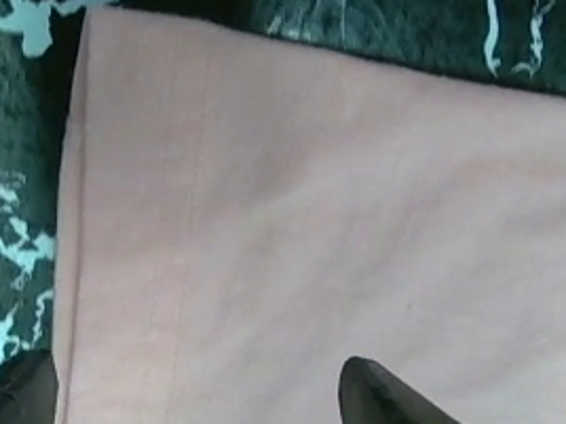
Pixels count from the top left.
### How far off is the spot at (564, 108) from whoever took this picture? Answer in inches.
roughly 7.5 inches

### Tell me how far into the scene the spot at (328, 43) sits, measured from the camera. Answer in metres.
roughly 0.178 metres

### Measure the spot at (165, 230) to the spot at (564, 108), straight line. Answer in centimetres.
roughly 9.3 centimetres

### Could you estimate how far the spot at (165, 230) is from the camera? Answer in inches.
roughly 7.3 inches

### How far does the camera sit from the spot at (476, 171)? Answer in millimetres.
roughly 193 millimetres

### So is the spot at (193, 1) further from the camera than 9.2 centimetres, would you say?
yes

